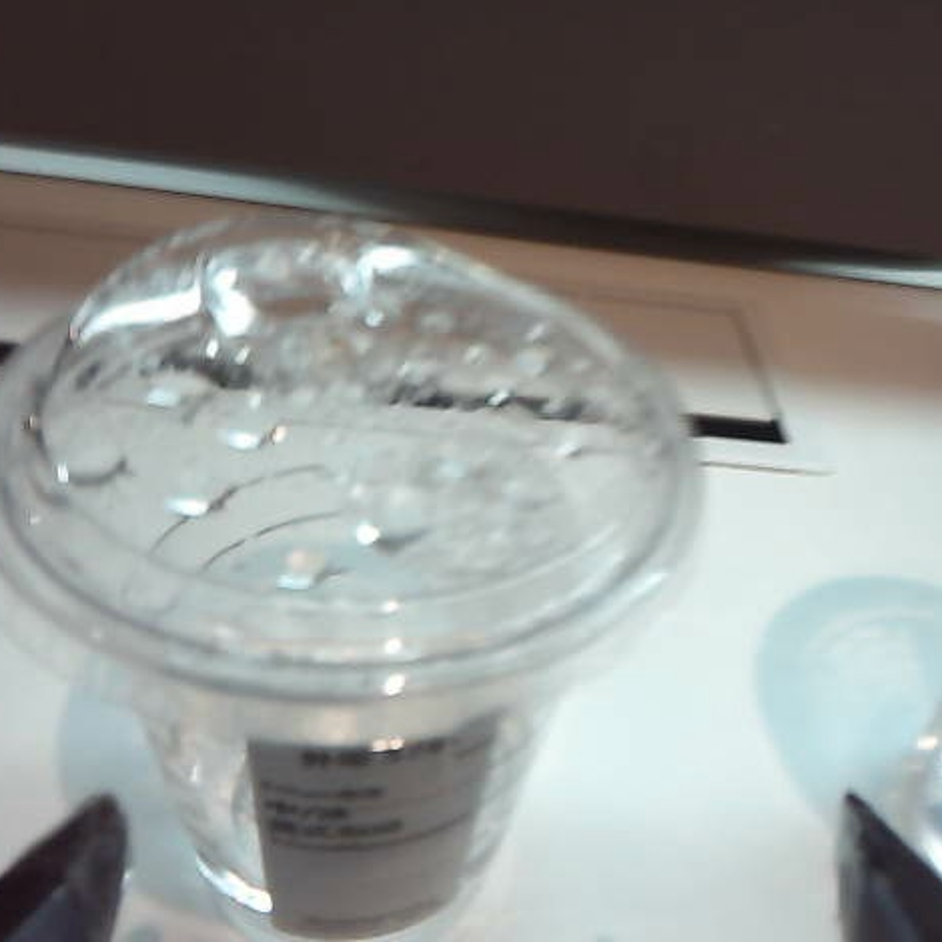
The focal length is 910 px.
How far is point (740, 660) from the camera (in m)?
0.248
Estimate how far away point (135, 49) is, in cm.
36.5
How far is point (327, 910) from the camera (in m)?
0.155
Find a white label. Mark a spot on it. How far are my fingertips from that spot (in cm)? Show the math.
Where the fingertips would meet: pixel (477, 828), depth: about 9.5 cm
White label: pixel (369, 822), depth: about 12.9 cm
Forward = object depth - fingertip depth = 12.9 - 9.5 = 3.4 cm
Right of the fingertips: about -1.9 cm
Down from the fingertips: about 1.3 cm
Distance = sqrt(forward^2 + right^2 + down^2) = sqrt(3.4^2 + (-1.9)^2 + 1.3^2) = 4.1 cm
